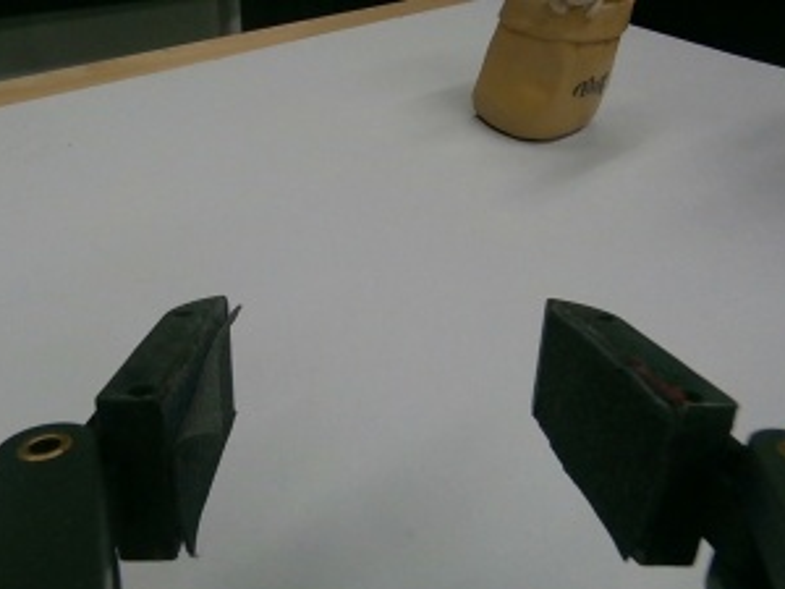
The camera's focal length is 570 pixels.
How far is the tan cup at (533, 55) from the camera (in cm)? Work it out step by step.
Real size ≈ 7.3 cm
Edges: (493, 42), (607, 80)
Size in pixels = sqrt((607 - 493)^2 + (80 - 42)^2) = 120 px
Depth = focal length * real size / size in pixels = 570 * 7.3 / 120 = 34.7 cm
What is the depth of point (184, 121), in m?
0.359
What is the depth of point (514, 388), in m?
0.210
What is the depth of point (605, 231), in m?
0.291
